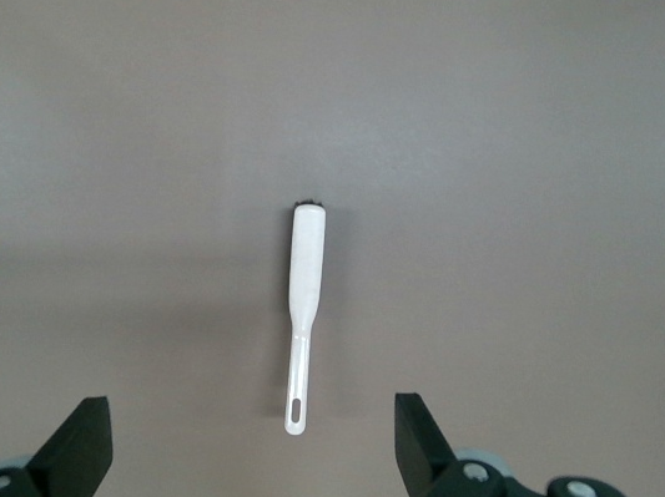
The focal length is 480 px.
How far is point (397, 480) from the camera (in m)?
0.661
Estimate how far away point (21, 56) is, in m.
0.617
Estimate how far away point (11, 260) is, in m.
0.641
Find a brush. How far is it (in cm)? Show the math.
Position in the image: (306, 288)
Endpoints: (295, 435), (310, 203)
Span in pixels = √((310 − 295)² + (435 − 203)²) = 232 px
True span ≈ 28.2 cm
Depth = focal length × true span / span in pixels = 480 × 28.2 / 232 = 58.3 cm
